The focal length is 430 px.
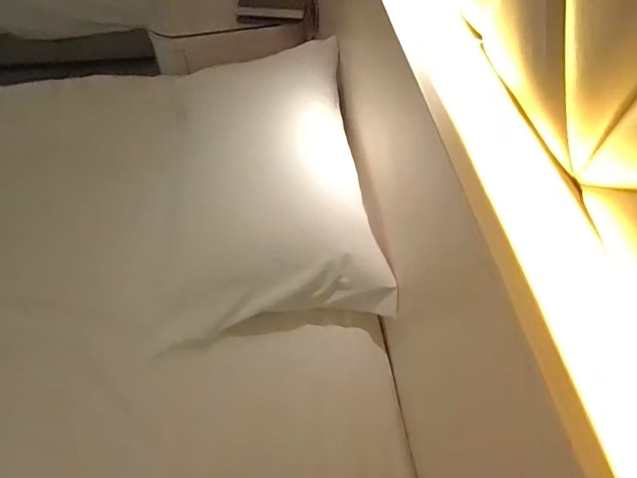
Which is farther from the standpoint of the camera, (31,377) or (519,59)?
(519,59)

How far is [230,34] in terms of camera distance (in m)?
1.452

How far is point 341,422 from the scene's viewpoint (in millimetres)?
663

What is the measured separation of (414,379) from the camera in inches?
27.96

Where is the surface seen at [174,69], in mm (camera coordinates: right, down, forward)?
(-484, -568, 1422)

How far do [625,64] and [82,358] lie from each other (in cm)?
60.1

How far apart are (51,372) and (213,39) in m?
1.312

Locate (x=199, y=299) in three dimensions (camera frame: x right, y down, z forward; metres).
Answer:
(-0.187, 0.095, 0.665)

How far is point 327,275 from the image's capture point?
2.273 ft

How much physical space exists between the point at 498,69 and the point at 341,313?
0.482 metres

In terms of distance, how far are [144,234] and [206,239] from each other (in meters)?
0.136

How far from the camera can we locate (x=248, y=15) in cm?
142.2

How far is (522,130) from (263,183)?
1.460 feet

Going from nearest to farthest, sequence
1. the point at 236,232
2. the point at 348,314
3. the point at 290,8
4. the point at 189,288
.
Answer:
1. the point at 189,288
2. the point at 236,232
3. the point at 348,314
4. the point at 290,8

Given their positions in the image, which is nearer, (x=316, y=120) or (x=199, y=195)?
(x=199, y=195)

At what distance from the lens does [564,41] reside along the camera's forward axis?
0.419m

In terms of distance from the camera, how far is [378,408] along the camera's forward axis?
0.693 meters

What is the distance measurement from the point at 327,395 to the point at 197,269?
286 mm

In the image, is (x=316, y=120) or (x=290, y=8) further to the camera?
(x=290, y=8)

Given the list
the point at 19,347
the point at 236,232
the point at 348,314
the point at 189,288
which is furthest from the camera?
the point at 348,314

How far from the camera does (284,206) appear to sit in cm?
78.2

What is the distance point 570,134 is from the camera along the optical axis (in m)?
0.429

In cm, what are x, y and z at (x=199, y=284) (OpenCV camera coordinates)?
(-18.7, 7.1, 66.7)
